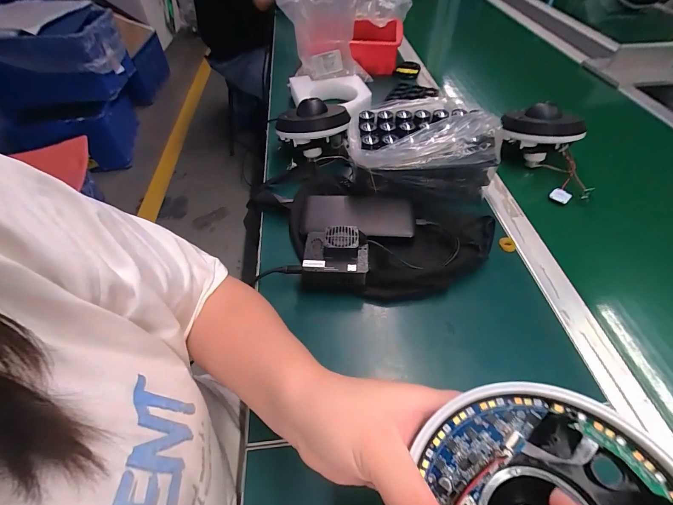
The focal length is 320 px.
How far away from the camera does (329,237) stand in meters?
0.383

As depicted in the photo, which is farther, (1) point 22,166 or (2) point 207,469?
(2) point 207,469

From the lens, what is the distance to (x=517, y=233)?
45.1 cm

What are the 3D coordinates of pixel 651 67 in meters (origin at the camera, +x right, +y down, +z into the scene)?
(0.761, -0.447, 0.770)

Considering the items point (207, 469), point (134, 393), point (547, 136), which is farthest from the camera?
point (547, 136)

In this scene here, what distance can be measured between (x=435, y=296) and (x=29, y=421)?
1.170 feet

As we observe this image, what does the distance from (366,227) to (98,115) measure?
5.277ft

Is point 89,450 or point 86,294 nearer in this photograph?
point 89,450

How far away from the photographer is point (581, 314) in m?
0.366

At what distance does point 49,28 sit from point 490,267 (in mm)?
2009

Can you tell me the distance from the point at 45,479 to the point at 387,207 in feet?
1.331

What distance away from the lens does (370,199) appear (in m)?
0.461

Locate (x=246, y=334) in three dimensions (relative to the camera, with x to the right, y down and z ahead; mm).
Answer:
(-76, 69, 269)

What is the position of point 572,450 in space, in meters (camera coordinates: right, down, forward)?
(0.125, 0.105, 0.169)

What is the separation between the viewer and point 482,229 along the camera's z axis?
413 mm

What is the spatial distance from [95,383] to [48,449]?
0.039 m

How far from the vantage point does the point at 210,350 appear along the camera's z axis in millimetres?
292

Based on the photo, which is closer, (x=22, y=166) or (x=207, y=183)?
(x=22, y=166)

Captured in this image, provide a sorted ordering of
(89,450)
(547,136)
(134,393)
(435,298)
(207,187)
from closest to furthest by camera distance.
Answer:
(89,450), (134,393), (435,298), (547,136), (207,187)

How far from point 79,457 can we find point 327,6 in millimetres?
738

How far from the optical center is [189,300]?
0.965 feet

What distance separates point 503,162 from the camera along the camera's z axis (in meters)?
0.560

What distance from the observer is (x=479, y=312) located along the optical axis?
0.386 meters
